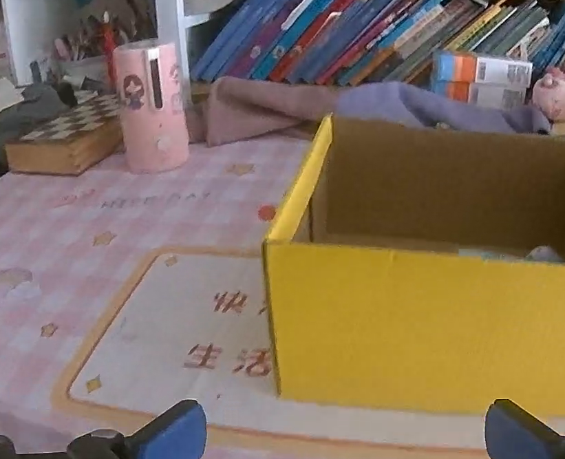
How far is the point at (44, 433) from where the picture was taken?
Answer:
30.5 cm
Which is closest to the camera between the point at (517, 207) and the point at (28, 184)?
Answer:
the point at (517, 207)
How far off is the point at (368, 362) from whoever took this picture?
Answer:
28.8 cm
Let me know the depth of the point at (506, 373).
Answer:
27.2 cm
I want to know how far the point at (157, 340) is from the camera.
Answer:
37.9 cm
